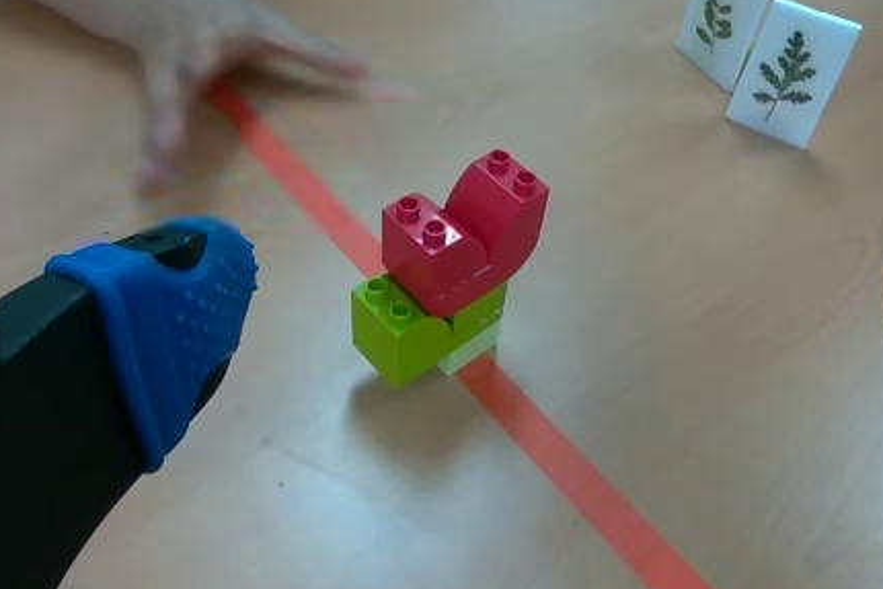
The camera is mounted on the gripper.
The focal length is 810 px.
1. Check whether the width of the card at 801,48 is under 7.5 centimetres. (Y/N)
Y
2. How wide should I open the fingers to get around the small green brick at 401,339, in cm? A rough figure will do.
around 5 centimetres
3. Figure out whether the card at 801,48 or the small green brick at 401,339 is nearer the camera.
the small green brick
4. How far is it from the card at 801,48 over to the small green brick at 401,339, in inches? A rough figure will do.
around 13 inches
